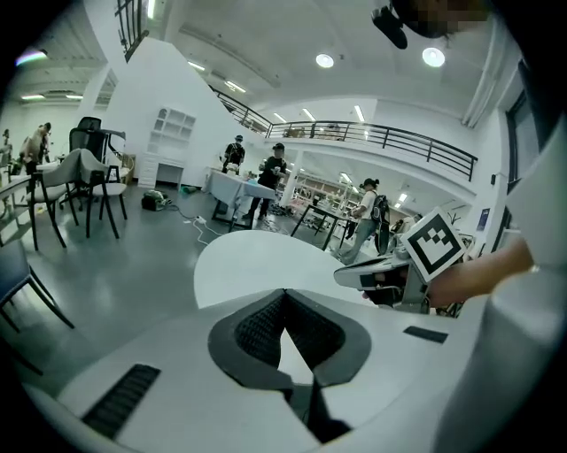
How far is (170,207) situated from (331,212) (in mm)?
2732

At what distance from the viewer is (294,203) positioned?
5.57 m

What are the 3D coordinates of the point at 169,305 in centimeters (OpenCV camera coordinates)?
(-73.7, 53.3, 64.1)

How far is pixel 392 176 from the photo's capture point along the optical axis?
349.5 centimetres

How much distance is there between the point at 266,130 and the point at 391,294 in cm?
785.4

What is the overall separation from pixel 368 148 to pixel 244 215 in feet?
12.96

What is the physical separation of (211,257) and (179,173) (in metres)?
4.14

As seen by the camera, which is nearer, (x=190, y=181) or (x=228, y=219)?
(x=228, y=219)

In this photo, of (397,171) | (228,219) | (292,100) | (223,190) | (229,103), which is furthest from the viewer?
(292,100)

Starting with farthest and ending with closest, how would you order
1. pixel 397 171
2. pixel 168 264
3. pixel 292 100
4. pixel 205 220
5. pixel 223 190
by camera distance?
pixel 292 100, pixel 397 171, pixel 205 220, pixel 223 190, pixel 168 264

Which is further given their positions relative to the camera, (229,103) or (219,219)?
(229,103)

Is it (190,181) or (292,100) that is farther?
(292,100)

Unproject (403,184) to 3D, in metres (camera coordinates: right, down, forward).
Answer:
(4.134, -1.366, 3.607)

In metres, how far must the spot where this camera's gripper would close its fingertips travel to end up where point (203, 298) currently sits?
0.17

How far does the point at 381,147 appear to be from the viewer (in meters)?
3.29

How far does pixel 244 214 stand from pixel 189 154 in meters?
2.40

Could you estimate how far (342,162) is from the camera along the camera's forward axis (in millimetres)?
4476

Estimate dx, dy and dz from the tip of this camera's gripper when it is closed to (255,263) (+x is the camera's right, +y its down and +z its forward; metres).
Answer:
(-0.083, 0.054, 0.247)

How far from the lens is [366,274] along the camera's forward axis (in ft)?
0.59

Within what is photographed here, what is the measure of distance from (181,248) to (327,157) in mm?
5336

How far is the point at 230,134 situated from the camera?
3.62m

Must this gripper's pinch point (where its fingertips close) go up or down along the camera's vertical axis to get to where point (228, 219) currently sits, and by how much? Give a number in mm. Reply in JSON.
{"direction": "up", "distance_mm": 130}

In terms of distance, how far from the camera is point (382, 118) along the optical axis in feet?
10.25

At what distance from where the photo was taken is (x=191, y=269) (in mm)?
1016

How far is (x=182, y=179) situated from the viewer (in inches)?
125.55

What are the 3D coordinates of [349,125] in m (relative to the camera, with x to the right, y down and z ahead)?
(2.326, -3.472, 3.798)

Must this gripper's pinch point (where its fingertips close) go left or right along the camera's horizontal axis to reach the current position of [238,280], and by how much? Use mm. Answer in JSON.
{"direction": "left", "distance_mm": 104}
